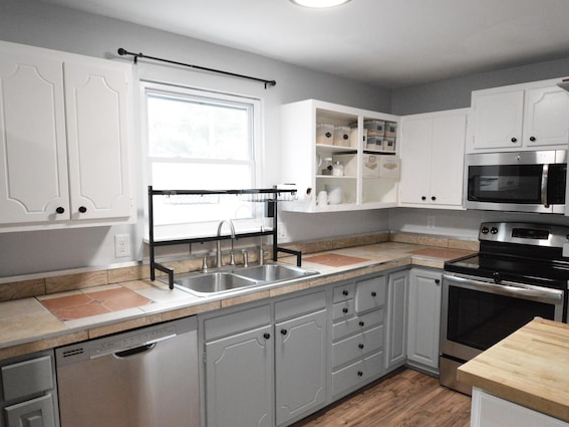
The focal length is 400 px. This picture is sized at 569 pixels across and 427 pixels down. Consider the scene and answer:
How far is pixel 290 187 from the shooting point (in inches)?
118

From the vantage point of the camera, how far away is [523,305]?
256 cm

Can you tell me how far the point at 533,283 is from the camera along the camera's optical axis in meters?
2.49

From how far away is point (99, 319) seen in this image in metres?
1.72

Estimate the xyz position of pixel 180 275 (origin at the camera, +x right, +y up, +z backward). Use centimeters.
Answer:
(-64, -38, -252)

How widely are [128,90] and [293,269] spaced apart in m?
1.46

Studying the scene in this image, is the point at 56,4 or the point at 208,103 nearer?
the point at 56,4

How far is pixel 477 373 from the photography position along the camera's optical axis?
1.21 meters

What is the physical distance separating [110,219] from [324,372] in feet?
5.33

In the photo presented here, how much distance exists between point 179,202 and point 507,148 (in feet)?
7.77

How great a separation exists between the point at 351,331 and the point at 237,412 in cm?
99

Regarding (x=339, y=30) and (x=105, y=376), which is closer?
(x=105, y=376)

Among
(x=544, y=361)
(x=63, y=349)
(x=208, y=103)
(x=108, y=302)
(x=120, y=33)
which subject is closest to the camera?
(x=544, y=361)

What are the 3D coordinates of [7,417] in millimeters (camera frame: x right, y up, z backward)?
(-1012, -745, -1516)

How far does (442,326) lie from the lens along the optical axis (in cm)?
298

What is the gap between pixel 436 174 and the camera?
3403mm

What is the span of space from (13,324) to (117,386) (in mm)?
491

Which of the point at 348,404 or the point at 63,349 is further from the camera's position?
the point at 348,404

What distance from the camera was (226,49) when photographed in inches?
108

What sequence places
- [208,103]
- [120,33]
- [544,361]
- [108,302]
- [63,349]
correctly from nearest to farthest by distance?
[544,361]
[63,349]
[108,302]
[120,33]
[208,103]

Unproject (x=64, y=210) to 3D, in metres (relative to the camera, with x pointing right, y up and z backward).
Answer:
(-1.00, 0.01, -1.89)

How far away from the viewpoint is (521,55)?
2.89m

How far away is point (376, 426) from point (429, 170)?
205 centimetres
